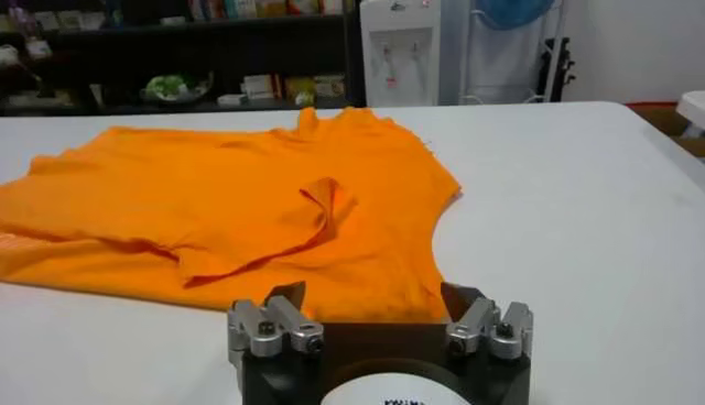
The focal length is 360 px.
The point at [183, 173] lies at roughly 441 mm from the camera.
The point at [277, 152] lies at roughly 465 mm from the camera.
The distance from the camera to the point at [491, 99] comes out to 1798 mm.
